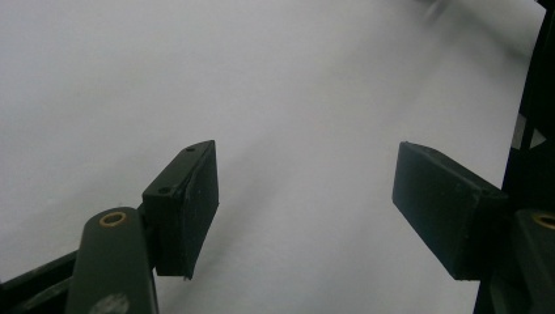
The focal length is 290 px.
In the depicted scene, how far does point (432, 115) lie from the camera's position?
0.236 meters

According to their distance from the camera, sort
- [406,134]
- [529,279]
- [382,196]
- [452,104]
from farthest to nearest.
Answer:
[452,104] > [406,134] > [382,196] > [529,279]

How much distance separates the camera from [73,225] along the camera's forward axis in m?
0.125

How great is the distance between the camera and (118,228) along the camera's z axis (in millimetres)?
64

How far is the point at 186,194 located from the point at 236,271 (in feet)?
0.263

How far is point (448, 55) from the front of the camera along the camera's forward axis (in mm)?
285

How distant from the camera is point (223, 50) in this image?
7.72 inches

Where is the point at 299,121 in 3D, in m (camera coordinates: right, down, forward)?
(0.014, -0.024, 0.190)

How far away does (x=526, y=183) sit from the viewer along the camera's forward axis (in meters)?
0.252

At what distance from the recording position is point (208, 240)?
0.459ft

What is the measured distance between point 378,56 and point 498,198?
0.690 ft

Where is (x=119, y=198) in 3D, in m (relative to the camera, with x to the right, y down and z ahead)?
(-0.076, 0.020, 0.135)

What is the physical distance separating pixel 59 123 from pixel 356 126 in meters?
0.178

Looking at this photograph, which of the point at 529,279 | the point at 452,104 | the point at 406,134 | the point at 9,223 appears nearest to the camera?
the point at 529,279

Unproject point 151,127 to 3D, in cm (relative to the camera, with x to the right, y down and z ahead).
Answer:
(-6.9, -1.6, 15.6)

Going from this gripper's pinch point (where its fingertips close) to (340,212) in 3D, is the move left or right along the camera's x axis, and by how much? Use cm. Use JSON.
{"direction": "right", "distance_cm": 2.8}

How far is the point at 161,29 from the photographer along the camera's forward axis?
7.38 inches

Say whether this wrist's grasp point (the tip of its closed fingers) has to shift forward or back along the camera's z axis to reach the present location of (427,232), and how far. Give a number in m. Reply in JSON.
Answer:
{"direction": "back", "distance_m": 0.026}

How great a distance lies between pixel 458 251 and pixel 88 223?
3.61 inches

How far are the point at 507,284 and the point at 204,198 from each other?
8.0cm

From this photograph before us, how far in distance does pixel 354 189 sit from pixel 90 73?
169 millimetres

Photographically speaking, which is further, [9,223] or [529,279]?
[9,223]

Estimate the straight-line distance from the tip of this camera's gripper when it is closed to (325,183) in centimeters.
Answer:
6.8

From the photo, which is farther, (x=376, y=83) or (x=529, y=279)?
(x=376, y=83)

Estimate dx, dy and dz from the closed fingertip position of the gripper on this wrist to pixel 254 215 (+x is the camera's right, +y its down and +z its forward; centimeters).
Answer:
(-2.2, 2.9, 4.1)

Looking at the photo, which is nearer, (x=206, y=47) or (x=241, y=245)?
(x=241, y=245)

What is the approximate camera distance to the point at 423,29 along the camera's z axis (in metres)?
0.293
